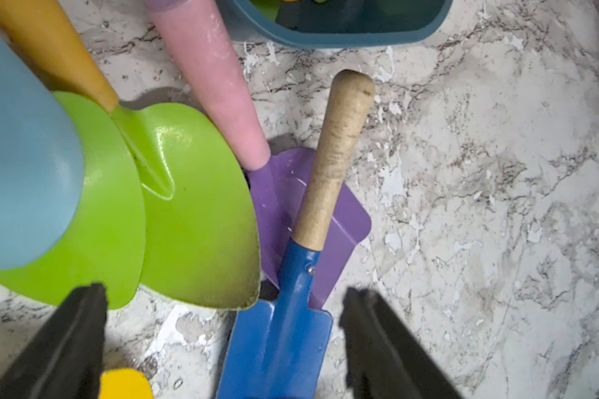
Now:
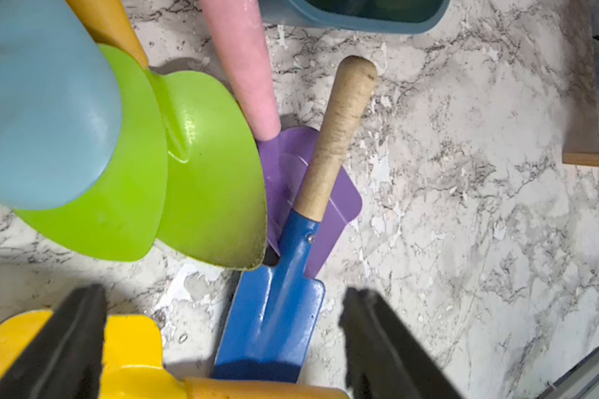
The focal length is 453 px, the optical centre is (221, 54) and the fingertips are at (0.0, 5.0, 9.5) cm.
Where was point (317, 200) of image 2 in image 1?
[316, 228]
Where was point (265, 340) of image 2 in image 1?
[269, 377]
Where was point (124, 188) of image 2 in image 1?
[97, 236]
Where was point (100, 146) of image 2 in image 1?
[65, 197]
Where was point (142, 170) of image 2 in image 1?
[115, 216]
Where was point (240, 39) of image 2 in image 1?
[209, 72]
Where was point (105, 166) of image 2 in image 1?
[73, 216]
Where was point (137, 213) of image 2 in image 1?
[115, 261]
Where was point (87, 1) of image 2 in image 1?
[39, 46]
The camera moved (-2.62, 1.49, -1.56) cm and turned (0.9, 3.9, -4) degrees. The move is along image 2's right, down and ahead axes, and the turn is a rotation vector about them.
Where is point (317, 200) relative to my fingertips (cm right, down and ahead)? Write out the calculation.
Same point in image 1: (316, 228)
Lens distortion: small
With the camera's turn undone = (316, 228) rotated by (-0.9, -3.9, 4) degrees = (272, 239)
Disparity in x = 272 - 317 = -45 px
Pixels from centre = 272 - 221 = 51 px
Depth = (focal length × move right - pixels from centre × move ahead) / disparity = (453 × (-2.62) - 51 × (-1.56)) / (-45) = (-1186.86 - (-79.56)) / (-45) = -1107.3 / (-45) = 24.6 cm
Right of the camera ≈ 5.2 cm
Down from the camera ≈ 7.5 cm
Offset = (right, down, depth) - fingertips = (5.2, 7.5, 24.6) - (0.0, 5.0, 9.5) = (5.2, 2.5, 15.1) cm
Would the fingertips close on that exact spot? no
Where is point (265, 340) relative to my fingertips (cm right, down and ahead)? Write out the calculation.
Same point in image 1: (269, 377)
Lens distortion: small
With the camera's turn undone = (269, 377) rotated by (-0.9, -3.9, 4) degrees = (215, 388)
Disparity in x = 215 - 265 = -50 px
Pixels from centre = 215 - 221 = -6 px
Depth = (focal length × move right - pixels from centre × move ahead) / disparity = (453 × (-2.62) - (-6) × (-1.56)) / (-50) = (-1186.86 - 9.36) / (-50) = -1196.22 / (-50) = 23.9 cm
Right of the camera ≈ 2.3 cm
Down from the camera ≈ 14.1 cm
Offset = (right, down, depth) - fingertips = (2.3, 14.1, 23.9) - (0.0, 5.0, 9.5) = (2.3, 9.1, 14.4) cm
Would the fingertips close on that exact spot? no
